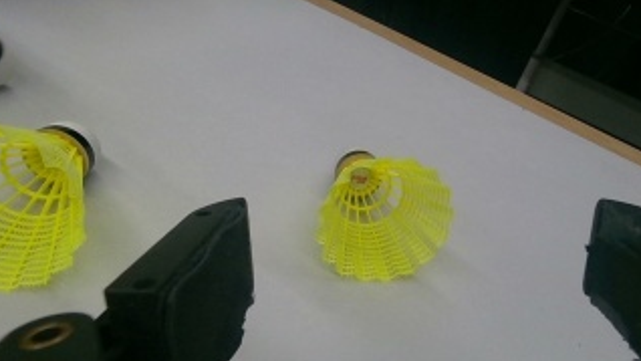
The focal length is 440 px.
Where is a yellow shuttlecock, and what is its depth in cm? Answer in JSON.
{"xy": [21, 168], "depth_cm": 19.4}
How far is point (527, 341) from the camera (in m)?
0.207
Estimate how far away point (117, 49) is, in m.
0.311
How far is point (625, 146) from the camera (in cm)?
47.5
